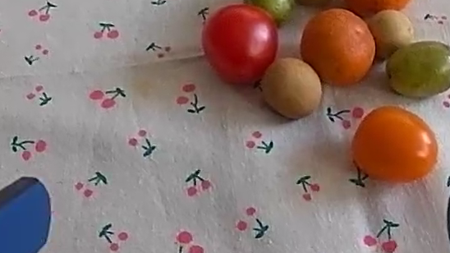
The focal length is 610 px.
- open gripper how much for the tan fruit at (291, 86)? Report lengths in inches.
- 1.1 in
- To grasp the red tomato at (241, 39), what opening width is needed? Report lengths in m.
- 0.036 m
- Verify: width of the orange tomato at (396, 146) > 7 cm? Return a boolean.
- False
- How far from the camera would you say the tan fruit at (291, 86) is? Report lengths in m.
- 0.276 m
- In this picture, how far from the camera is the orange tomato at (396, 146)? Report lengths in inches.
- 9.8 in
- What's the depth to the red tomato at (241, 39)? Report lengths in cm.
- 28.6 cm
